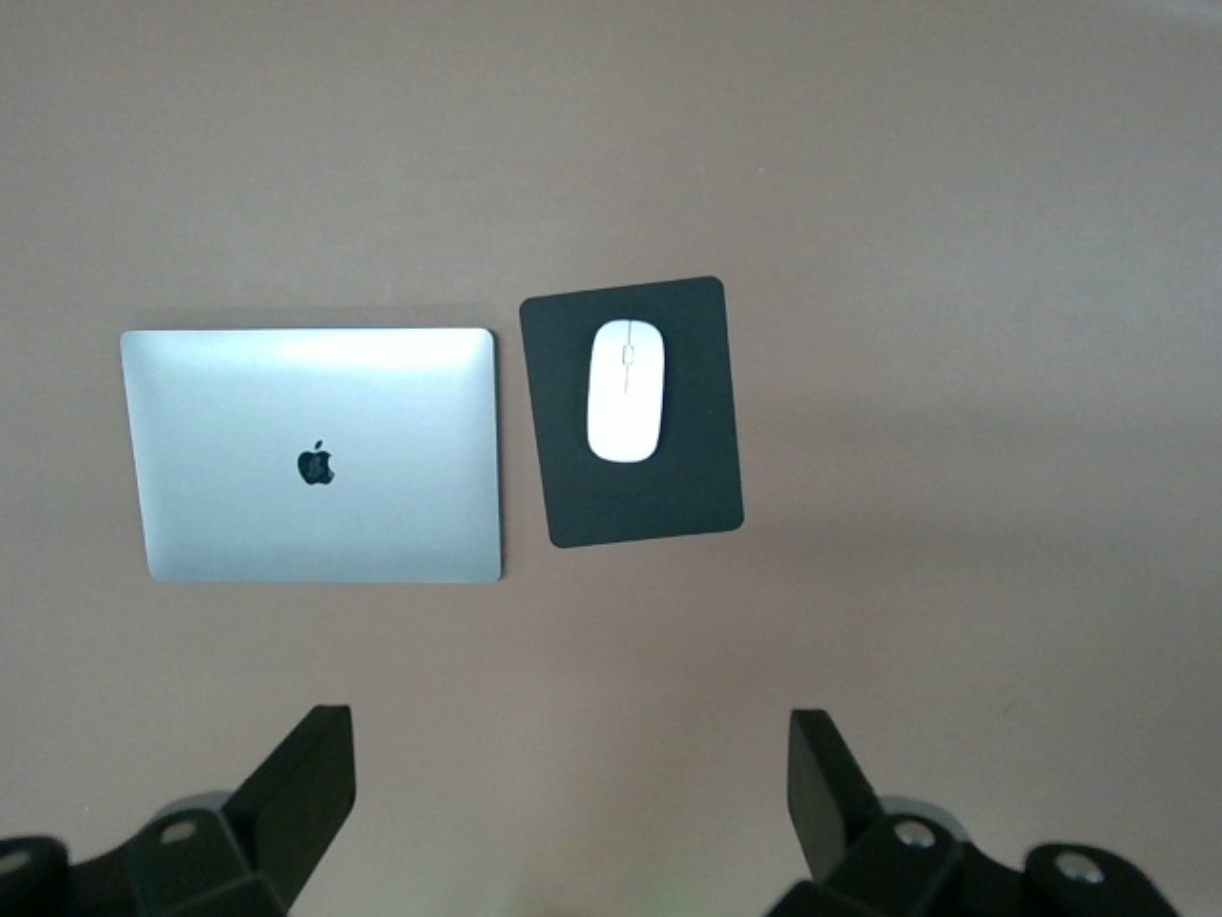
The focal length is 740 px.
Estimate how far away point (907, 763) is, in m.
0.657
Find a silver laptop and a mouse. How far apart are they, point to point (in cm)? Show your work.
Silver laptop: at (308, 457), depth ≈ 60.3 cm
Mouse: at (631, 352), depth ≈ 58.0 cm
Offset across the image ≈ 27.6 cm
Depth offset = 60.3 - 58.0 = 2.3 cm
Total distance = sqrt(offset across the image^2 + depth offset^2) = sqrt(27.6^2 + 2.3^2) = 27.7 cm
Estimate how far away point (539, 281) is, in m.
0.586
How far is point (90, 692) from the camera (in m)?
0.649
